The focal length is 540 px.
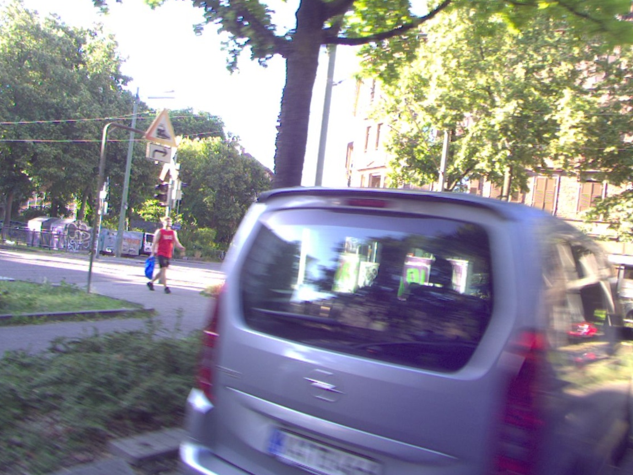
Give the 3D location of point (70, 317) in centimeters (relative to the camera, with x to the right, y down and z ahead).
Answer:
(-364, 116, 841)

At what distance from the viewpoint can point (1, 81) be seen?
33.9m

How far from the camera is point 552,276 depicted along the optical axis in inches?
76.9

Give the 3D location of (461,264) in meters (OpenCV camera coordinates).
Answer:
(0.55, 0.10, 1.99)

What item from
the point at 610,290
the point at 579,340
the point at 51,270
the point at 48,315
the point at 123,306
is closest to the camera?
the point at 579,340

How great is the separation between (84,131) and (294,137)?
32086 millimetres

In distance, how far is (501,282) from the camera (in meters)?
1.90

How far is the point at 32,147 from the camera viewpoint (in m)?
33.7

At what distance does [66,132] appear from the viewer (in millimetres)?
36874

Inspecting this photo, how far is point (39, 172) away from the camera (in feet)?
113

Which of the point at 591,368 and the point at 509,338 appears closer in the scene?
the point at 509,338

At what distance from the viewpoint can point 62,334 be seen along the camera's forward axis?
7.49m

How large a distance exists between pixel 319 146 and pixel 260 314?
10.8 metres

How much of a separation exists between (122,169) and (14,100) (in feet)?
23.8

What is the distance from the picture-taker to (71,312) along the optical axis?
29.3 feet

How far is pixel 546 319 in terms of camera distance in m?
1.92

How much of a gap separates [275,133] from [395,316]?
4221mm

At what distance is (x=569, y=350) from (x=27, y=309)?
8.54 meters

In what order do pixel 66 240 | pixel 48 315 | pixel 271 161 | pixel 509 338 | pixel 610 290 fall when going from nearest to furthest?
pixel 509 338 → pixel 610 290 → pixel 271 161 → pixel 48 315 → pixel 66 240

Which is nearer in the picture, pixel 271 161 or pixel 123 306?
pixel 271 161

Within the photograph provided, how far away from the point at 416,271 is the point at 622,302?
8.26ft

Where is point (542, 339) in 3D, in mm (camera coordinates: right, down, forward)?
(803, 348, 1847)

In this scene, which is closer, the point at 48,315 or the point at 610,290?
the point at 610,290
